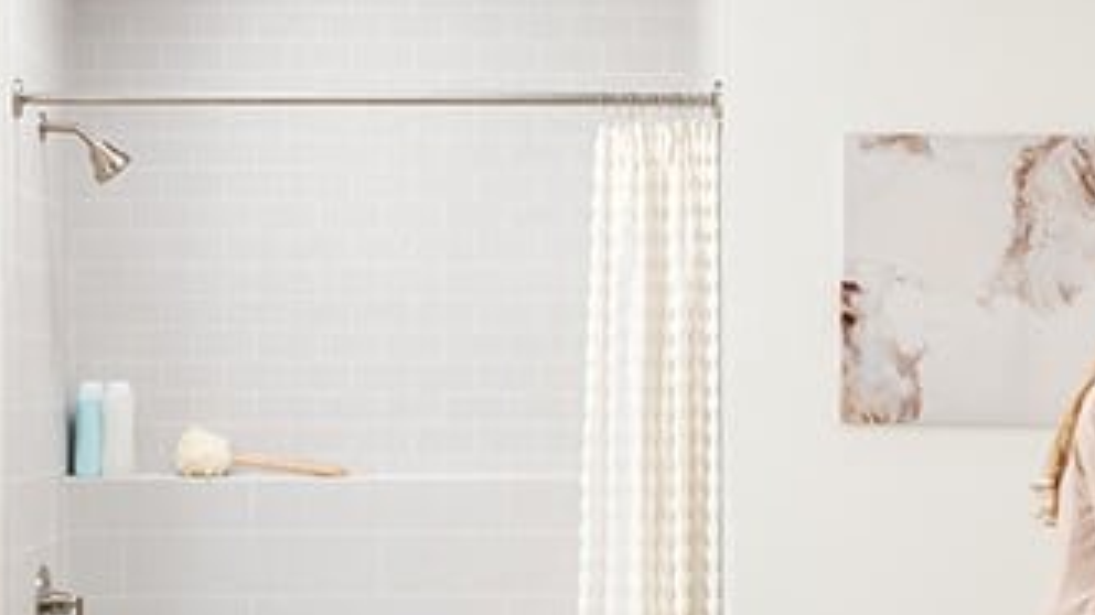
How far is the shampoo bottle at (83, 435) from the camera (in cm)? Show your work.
Opposite edges: (85, 381), (85, 477)
Physical size ≈ 21.4 cm
Apparent size = 477 - 381 = 96 px
Focal length ≈ 2820 px
Depth = focal length × physical size / apparent size = 2820 × 21.4 / 96 = 628.6 cm
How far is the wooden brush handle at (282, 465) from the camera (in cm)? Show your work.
Opposite edges: (231, 462), (349, 471)
Physical size ≈ 27.2 cm
Apparent size = √((349 - 231)² + (471 - 462)²) = 118 px
Depth = focal length × physical size / apparent size = 2820 × 27.2 / 118 = 650.0 cm
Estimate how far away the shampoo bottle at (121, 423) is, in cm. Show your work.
Opposite edges: (120, 380), (119, 476)
Physical size ≈ 21.3 cm
Apparent size = √((120 - 119)² + (476 - 380)²) = 96 px
Depth = focal length × physical size / apparent size = 2820 × 21.3 / 96 = 625.7 cm
